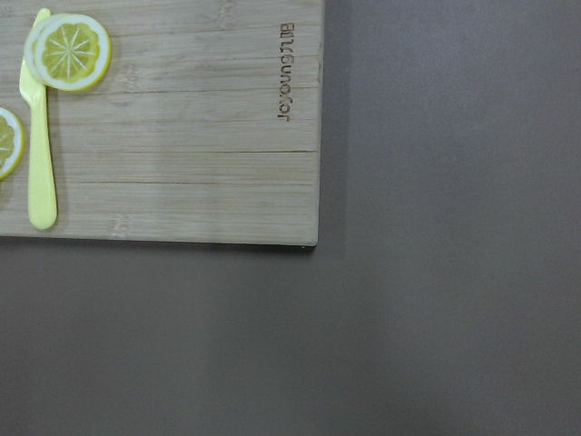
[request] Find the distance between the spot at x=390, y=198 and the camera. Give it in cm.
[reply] approximately 29.1 centimetres
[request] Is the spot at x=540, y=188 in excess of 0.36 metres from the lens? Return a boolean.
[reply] false
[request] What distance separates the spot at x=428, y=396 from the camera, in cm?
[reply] approximately 27.8 centimetres
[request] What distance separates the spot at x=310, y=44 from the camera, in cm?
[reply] approximately 29.1 centimetres
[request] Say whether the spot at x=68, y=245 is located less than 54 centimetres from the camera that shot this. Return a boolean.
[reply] true
